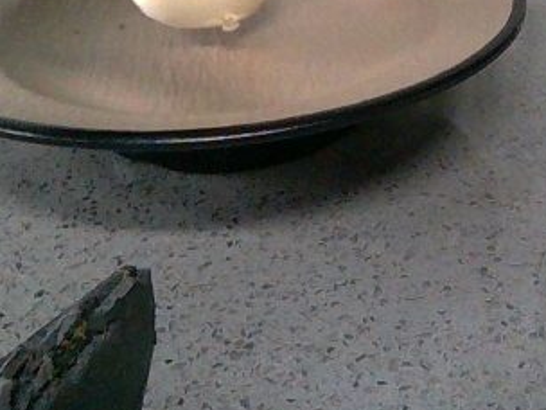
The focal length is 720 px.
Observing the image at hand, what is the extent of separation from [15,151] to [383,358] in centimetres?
16.2

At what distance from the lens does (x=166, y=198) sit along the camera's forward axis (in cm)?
24.2

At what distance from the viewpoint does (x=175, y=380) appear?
18.0 cm

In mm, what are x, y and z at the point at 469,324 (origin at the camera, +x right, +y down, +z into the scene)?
(51, 31, 185)

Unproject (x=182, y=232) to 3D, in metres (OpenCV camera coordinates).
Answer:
(-0.027, 0.008, 0.227)

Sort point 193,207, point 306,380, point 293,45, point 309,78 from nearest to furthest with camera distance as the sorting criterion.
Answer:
point 306,380 < point 193,207 < point 309,78 < point 293,45

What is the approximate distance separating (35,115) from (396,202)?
0.11 m

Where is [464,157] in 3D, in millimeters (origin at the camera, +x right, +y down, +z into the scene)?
(68, -17, 249)

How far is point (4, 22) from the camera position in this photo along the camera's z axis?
27.6 cm

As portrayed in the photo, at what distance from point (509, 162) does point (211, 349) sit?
124 millimetres

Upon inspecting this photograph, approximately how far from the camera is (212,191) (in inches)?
9.59

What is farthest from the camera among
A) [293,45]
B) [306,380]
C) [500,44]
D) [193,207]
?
[293,45]

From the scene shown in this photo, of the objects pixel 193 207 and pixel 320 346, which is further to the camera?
pixel 193 207

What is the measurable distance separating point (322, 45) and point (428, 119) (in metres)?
0.06

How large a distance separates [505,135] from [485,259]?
0.07 metres

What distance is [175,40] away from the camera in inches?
11.88

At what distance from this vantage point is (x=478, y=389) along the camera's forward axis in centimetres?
16.8

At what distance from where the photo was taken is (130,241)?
0.23m

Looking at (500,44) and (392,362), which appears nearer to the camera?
(392,362)

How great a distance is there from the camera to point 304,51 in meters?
0.29

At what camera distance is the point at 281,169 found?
251 mm

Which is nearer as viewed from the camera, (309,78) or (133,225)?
(133,225)

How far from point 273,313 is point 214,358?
0.79 inches
